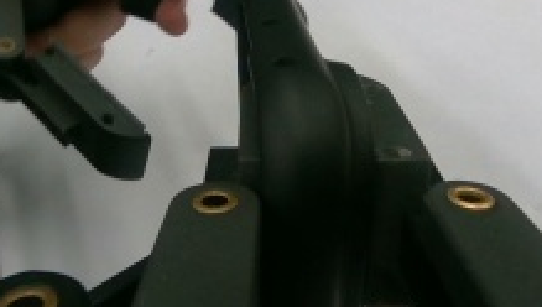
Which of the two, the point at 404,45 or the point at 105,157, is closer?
the point at 105,157

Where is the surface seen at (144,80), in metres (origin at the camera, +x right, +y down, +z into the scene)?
(-0.088, -0.051, 0.372)

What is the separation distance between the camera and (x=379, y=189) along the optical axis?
81 millimetres

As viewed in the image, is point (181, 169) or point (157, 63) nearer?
point (181, 169)

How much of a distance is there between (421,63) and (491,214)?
0.880ft

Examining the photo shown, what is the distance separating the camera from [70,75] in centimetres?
14.6

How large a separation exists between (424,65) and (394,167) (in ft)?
0.853

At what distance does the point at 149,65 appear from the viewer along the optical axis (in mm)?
382

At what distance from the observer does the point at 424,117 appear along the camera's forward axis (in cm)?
29.5

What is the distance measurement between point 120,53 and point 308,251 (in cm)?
35.8

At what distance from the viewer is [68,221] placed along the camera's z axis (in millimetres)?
303

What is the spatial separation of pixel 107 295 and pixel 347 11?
334mm

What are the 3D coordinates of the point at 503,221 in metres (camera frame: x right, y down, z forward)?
(0.030, 0.009, 0.070)

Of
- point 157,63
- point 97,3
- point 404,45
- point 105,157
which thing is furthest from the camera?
point 157,63

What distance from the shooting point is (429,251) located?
72mm

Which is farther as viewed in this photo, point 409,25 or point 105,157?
point 409,25

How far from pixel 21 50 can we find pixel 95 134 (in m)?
0.032

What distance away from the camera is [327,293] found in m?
0.079

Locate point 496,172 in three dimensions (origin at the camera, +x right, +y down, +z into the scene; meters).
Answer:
(0.110, 0.009, 0.263)

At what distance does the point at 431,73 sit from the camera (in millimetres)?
317

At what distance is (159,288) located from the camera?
0.058 metres

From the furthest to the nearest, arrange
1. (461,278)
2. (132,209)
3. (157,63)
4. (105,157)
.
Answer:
(157,63)
(132,209)
(105,157)
(461,278)

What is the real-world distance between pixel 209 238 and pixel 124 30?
38.5 centimetres
